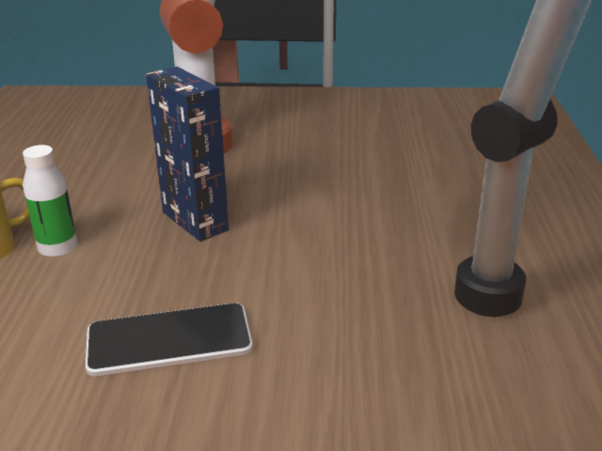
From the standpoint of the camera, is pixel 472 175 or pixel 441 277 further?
pixel 472 175

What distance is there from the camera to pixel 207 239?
86.8cm

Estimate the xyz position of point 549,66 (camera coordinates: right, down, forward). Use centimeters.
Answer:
(20.1, -12.9, 60.6)

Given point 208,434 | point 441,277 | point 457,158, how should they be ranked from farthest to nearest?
point 457,158 → point 441,277 → point 208,434

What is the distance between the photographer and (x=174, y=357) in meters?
0.683

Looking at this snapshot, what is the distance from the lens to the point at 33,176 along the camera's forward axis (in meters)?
0.796

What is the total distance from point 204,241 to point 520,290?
1.167 ft

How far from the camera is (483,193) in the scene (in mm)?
699

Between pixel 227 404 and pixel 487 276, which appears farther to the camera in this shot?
pixel 487 276

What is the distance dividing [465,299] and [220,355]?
0.248 m

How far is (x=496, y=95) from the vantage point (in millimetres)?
1240

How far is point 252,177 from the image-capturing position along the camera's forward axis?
1.000 m

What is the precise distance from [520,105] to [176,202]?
1.376 ft

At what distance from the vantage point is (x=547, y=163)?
102.8cm

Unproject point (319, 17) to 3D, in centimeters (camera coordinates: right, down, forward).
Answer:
(5.1, -58.2, 209.1)

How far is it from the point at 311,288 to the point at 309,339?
3.21 inches

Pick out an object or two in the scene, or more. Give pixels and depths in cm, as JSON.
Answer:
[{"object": "bottle", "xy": [48, 203], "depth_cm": 80.7}, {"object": "box", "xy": [189, 150], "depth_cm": 80.6}, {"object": "phone", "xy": [166, 339], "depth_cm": 70.4}]

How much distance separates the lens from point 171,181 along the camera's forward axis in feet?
2.851
